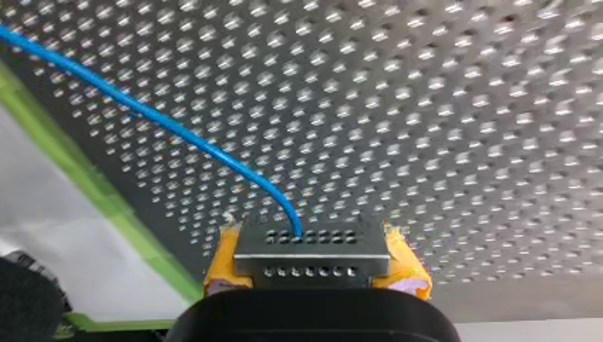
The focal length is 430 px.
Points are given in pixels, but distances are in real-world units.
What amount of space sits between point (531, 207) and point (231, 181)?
0.744 feet

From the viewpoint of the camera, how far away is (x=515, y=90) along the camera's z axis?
24.4 cm

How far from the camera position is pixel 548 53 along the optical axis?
8.87 inches

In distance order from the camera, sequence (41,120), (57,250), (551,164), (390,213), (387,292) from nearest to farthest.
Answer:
(387,292) → (551,164) → (390,213) → (41,120) → (57,250)

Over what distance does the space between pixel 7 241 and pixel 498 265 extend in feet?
2.07

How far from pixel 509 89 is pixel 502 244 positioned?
135 mm

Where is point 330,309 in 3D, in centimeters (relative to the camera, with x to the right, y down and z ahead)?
(0.5, 2.4, 8.1)

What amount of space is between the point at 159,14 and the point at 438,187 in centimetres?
21.9

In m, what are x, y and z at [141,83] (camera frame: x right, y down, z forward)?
(-0.117, -0.072, 0.312)

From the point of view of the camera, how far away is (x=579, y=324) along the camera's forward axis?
1.225 ft

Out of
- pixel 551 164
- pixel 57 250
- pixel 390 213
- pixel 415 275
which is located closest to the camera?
pixel 415 275

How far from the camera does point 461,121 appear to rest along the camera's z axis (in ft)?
0.87

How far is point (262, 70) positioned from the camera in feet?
0.91

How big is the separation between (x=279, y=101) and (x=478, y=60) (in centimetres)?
12.5

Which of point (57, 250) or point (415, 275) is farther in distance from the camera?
point (57, 250)

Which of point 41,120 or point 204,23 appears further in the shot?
point 41,120

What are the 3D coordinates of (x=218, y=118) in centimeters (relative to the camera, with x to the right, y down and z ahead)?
(-6.3, -4.7, 31.5)

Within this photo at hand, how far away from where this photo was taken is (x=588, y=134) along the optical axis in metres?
0.25

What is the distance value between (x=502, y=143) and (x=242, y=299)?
0.23 metres

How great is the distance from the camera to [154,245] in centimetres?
45.9

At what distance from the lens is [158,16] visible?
27.0cm

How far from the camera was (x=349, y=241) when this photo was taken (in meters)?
0.12

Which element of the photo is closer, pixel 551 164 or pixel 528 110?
pixel 528 110
